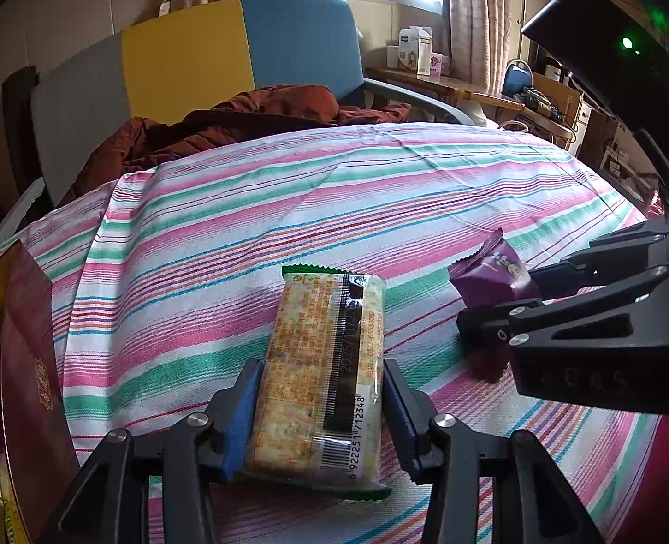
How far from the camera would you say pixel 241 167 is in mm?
272

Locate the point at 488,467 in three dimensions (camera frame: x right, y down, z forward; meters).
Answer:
(0.047, 0.056, 0.059)

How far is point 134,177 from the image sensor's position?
0.933 feet

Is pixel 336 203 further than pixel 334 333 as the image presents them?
Yes

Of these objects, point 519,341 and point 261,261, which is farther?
point 261,261

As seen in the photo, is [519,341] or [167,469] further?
[519,341]

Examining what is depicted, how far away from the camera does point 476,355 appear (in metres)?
0.130

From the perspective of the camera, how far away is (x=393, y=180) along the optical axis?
25.9 cm

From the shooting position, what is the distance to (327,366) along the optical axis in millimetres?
104

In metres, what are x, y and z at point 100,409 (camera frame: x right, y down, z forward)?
(-0.129, 0.073, 0.102)

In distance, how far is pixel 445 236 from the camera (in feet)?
0.663

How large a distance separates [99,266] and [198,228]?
94 millimetres

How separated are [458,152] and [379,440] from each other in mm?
368

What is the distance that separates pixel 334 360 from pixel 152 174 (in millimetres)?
343

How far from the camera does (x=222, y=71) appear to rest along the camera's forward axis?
0.631 metres

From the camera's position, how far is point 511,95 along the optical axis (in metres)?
1.299

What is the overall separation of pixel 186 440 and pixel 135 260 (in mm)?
170

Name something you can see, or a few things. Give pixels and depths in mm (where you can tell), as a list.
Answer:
- striped bed sheet [281, 199]: 225 mm
- yellow-and-blue headboard [244, 51]: 622 mm
- dark red box [32, 384]
- clear cracker packet [322, 374]
- brown jacket [234, 121]: 399 mm
